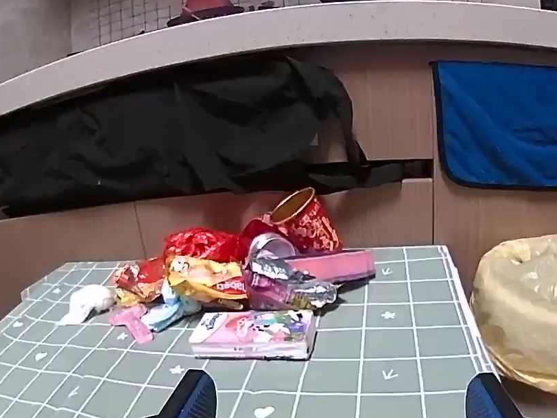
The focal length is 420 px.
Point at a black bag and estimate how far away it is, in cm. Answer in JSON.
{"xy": [174, 136], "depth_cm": 52.6}
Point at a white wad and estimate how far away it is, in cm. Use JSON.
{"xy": [88, 301], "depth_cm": 45.7}
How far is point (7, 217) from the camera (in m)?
0.605
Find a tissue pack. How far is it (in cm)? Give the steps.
Position in the image: (256, 335)
Edge pixels: (251, 358), (252, 311)
Apparent size = sqrt((252 - 251)^2 + (358 - 311)^2) = 47 px
Real size: about 4.4 cm
Distance from the camera = focal length * real size / apparent size = 420 * 4.4 / 47 = 39.3 cm
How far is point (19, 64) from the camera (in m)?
0.764
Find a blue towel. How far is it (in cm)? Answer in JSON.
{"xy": [544, 123], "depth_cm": 50.6}
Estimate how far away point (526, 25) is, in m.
0.444
